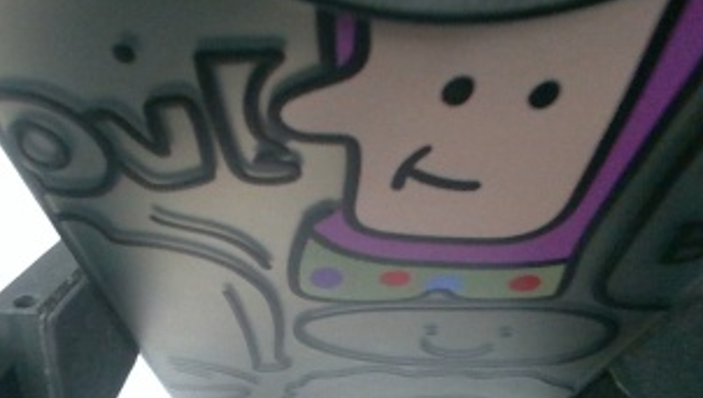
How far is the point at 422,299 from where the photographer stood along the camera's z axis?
67mm

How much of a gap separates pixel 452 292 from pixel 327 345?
2.3 centimetres

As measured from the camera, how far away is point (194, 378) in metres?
0.088

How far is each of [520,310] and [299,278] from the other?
0.099 ft

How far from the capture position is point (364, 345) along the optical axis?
78 millimetres

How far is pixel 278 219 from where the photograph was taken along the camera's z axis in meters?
0.054

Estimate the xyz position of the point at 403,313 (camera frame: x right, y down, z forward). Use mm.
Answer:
(7, 16, 70)

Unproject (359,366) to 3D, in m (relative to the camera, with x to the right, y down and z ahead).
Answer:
(0.001, 0.028, 0.084)

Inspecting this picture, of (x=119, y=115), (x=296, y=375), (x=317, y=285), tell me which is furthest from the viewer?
(x=296, y=375)

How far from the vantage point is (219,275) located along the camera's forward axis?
6.3 cm

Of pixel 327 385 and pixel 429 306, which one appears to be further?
pixel 327 385

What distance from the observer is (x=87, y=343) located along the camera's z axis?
0.231 ft

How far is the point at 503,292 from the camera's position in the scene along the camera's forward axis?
2.61 inches

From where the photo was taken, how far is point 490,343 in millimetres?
78

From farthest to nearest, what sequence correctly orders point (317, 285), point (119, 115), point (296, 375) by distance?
point (296, 375), point (317, 285), point (119, 115)

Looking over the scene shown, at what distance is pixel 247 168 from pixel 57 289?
0.121 ft

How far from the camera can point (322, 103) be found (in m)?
0.041

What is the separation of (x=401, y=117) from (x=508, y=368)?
0.058 metres

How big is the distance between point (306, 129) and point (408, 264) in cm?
2.4

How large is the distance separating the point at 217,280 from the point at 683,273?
0.183 feet

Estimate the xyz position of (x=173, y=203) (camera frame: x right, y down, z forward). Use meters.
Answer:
(-0.019, 0.000, 0.052)

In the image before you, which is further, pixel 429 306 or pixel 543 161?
pixel 429 306

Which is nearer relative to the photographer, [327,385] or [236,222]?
[236,222]
